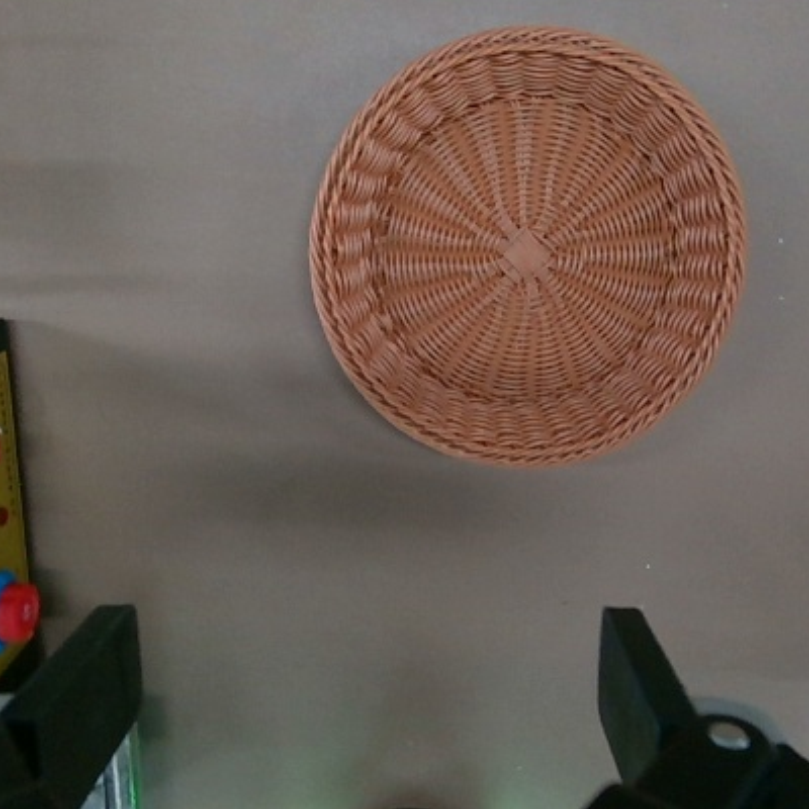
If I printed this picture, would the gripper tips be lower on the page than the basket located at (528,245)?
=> yes
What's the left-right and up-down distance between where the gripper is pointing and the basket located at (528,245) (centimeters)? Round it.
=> 8 cm right, 7 cm up
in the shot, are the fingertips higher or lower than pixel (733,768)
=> higher
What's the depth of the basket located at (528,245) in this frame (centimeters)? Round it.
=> 57 cm
